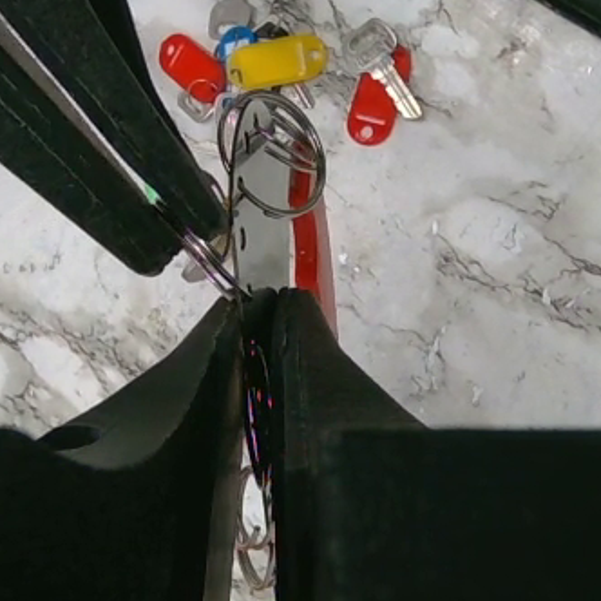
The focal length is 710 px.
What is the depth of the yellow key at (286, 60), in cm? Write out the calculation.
Real size ≈ 4.9 cm
Endpoints: (229, 71), (329, 53)
Apparent size = √((329 - 229)² + (71 - 53)²) = 102 px
Distance = focal length × real size / apparent size = 710 × 4.9 / 102 = 34.1 cm
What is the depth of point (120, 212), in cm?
10.2
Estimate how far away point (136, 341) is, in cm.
37.1
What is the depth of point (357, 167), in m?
0.331
